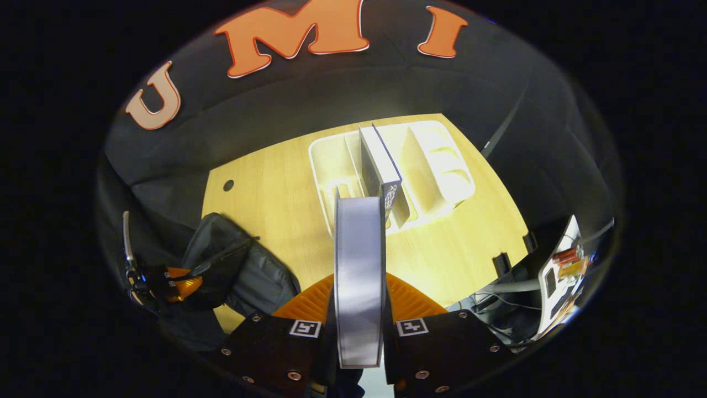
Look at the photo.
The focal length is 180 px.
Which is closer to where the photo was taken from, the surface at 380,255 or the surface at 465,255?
the surface at 380,255
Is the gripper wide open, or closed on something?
Closed on something
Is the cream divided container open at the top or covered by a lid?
The cream container is open at the top.
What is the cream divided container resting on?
A light wooden table
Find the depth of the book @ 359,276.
0.116 m
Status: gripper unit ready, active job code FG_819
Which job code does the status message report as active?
FG_819
